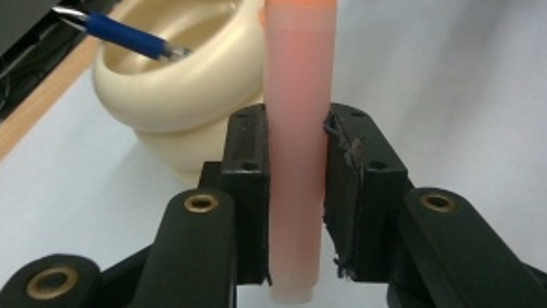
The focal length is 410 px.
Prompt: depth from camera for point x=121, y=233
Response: 0.256 m

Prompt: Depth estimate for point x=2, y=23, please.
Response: 1.478 m

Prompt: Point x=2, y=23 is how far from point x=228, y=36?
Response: 1.718 m

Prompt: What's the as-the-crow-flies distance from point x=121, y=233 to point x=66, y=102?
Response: 0.180 m

